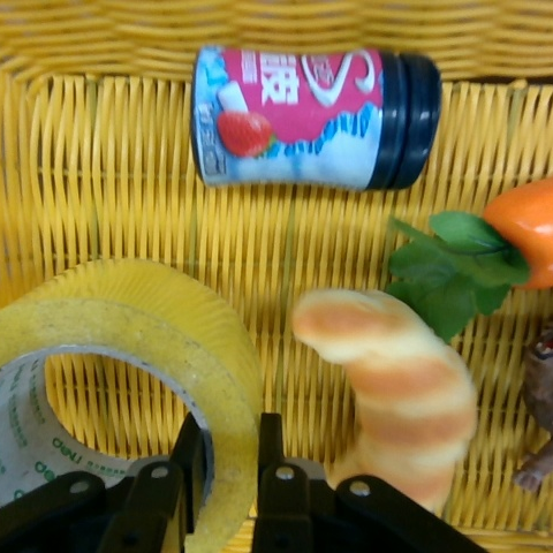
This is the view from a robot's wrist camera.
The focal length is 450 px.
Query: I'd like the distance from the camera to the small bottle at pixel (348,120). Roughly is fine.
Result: 6 inches
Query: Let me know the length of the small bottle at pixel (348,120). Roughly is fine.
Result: 3 inches
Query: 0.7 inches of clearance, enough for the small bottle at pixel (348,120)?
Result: no
